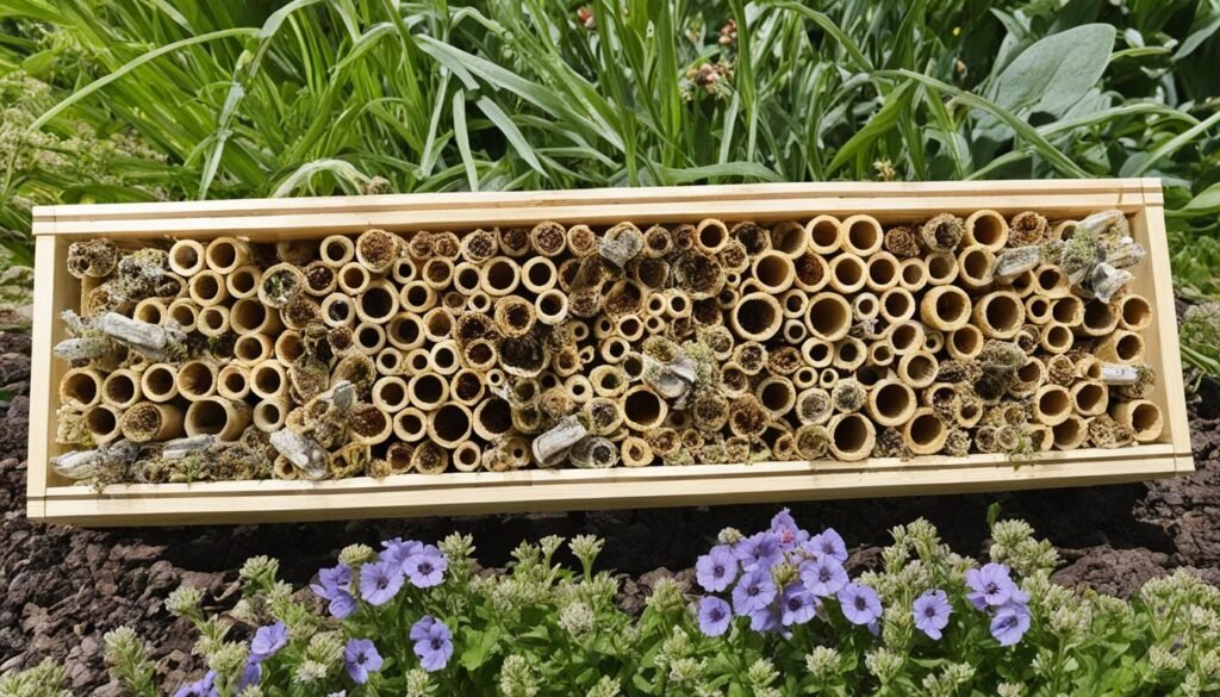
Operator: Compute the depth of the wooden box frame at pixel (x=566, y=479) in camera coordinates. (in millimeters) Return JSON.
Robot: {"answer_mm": 534}
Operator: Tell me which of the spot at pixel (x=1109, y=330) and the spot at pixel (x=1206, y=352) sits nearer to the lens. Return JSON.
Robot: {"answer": "spot at pixel (x=1109, y=330)"}
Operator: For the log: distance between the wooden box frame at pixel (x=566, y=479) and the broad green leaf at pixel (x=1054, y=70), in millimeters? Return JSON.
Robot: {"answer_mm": 342}
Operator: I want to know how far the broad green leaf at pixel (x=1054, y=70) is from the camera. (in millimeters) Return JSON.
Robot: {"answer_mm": 613}
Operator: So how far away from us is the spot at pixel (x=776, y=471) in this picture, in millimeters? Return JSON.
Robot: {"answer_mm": 538}
